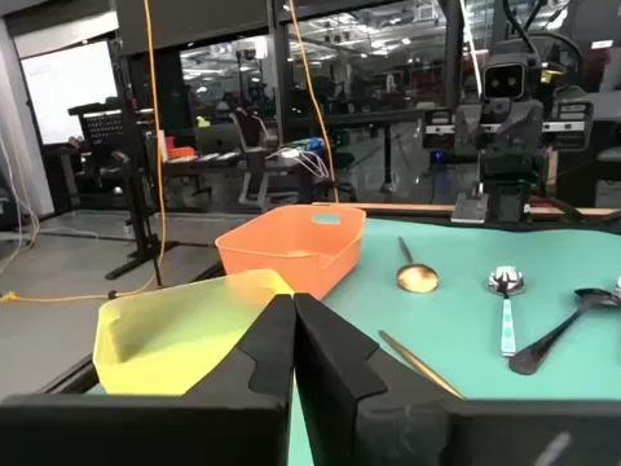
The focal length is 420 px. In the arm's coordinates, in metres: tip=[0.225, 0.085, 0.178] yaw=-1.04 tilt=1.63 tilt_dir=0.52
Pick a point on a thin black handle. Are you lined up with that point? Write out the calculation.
Thin black handle: pixel (524, 363)
Going straight down, the gripper lands: below the image
Gap right in the image ≈ 0.213 m
Gap up in the image ≈ 0.216 m
Image right, in the arm's axes = (cos(yaw), sin(yaw)) = (cos(-1.04), sin(-1.04)) = (0.506, -0.862)
Image up, in the arm's axes = (-sin(yaw), cos(yaw)) = (0.862, 0.506)
Move = gap right × image right + gap up × image up = 0.213 × (0.506, -0.862) + 0.216 × (0.862, 0.506) = (0.294, -0.074) m
Target = tip + move = (0.225, 0.085) + (0.294, -0.074) = (0.519, 0.011) m
Length of the move = √(0.294² + (-0.074)²) = 0.303 m
Lined up (within 0.02 m)? 0.303 ≥ 0.02, so no
